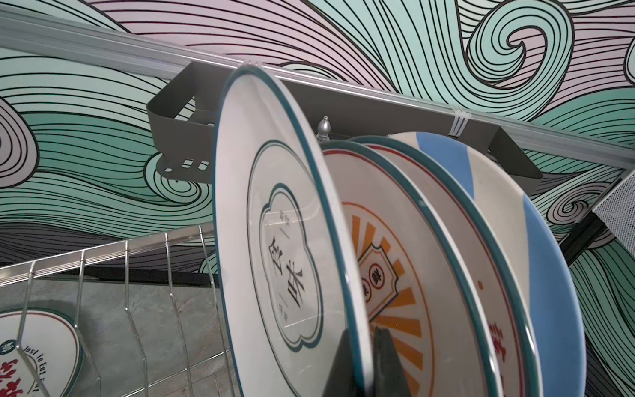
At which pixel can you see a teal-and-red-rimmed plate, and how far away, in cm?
[471,264], 11.0 cm

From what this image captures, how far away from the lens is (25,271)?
22.0 centimetres

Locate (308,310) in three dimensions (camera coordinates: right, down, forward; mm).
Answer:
(-3, 56, 163)

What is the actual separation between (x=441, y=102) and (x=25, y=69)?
0.515 m

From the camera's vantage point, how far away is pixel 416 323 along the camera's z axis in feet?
0.446

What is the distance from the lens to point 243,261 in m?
0.222

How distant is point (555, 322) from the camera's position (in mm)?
113

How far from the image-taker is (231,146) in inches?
7.52

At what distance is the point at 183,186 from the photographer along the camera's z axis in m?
0.506

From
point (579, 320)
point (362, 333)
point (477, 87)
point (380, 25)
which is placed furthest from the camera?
point (477, 87)

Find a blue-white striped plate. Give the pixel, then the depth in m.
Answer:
(538,264), 0.119 m

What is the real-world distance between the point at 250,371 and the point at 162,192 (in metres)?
0.380

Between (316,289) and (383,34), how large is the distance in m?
0.309

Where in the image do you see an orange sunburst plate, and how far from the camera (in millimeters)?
(405, 282), 141 millimeters

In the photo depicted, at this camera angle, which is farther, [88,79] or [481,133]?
[88,79]

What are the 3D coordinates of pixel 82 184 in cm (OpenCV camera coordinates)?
(-34.8, -2.3, 50.5)

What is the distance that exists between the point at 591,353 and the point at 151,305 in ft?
2.707

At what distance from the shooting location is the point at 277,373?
0.645ft

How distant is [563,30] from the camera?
1.037 feet

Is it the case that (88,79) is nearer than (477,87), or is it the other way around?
(477,87)
